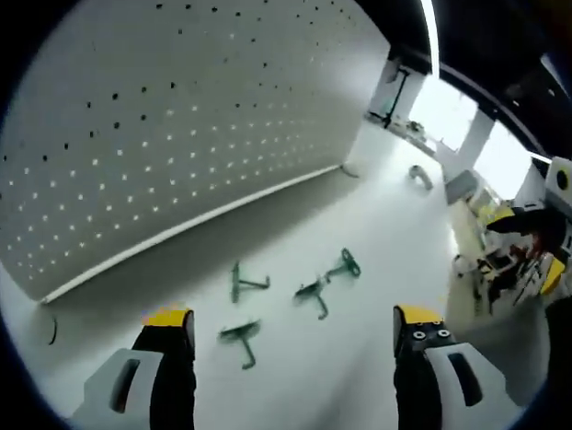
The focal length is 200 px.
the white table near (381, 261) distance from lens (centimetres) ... 27.9
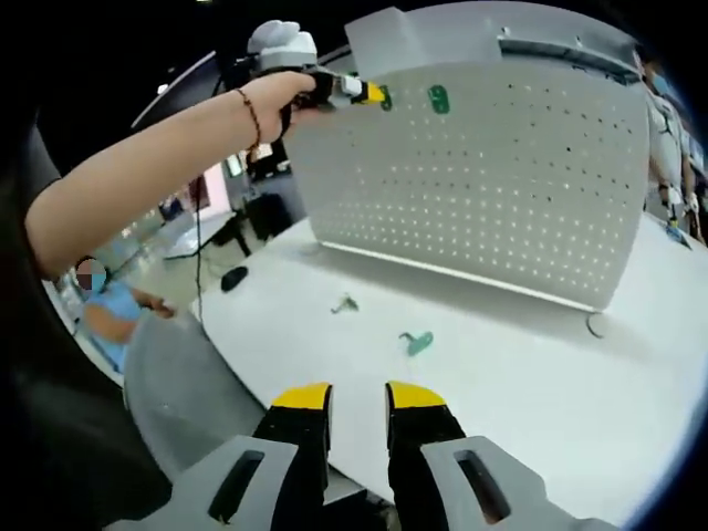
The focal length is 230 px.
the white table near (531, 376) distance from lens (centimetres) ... 22.7
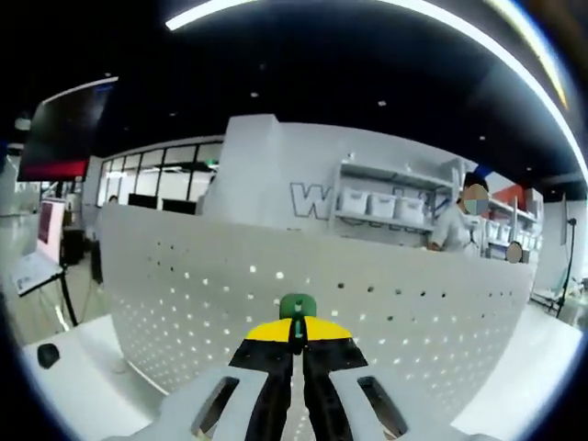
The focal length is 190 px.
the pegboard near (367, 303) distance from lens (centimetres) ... 15.0
